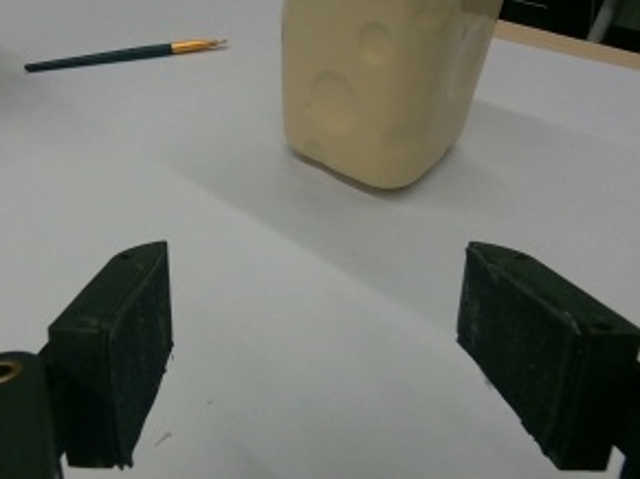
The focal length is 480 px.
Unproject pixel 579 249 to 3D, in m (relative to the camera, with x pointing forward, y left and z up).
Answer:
(0.227, -0.116, -0.005)

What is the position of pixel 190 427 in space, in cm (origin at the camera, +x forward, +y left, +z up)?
(15.7, 4.4, -6.3)

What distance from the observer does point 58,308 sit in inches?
7.40

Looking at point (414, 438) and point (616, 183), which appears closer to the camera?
point (414, 438)

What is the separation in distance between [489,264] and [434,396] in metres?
0.093

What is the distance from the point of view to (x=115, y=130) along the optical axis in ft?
0.928

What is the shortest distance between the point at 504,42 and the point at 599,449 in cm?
37.5

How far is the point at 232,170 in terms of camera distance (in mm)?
259

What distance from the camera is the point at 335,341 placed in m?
0.185

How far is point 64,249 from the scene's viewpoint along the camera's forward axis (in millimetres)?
212

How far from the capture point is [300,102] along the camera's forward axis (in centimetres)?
23.5

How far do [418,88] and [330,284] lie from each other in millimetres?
90

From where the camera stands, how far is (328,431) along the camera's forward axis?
159mm

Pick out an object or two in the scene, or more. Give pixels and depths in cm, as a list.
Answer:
- stick (122, 53): 35.6 cm
- cup (381, 73): 19.9 cm

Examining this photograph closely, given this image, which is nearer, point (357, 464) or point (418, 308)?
point (357, 464)

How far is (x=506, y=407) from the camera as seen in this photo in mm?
170

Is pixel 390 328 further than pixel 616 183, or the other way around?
pixel 616 183

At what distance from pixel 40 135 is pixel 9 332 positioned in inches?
5.83
